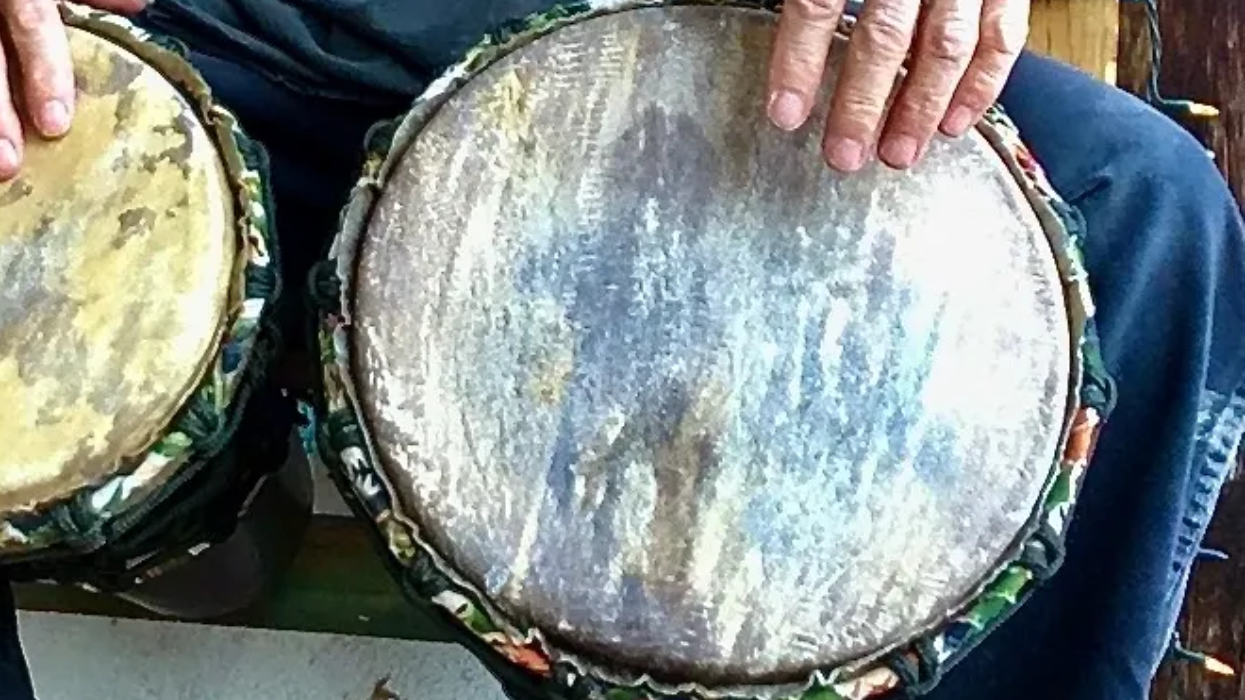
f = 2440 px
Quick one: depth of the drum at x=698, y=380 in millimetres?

The drum at x=698, y=380 has a depth from the camera of 1017 millimeters.

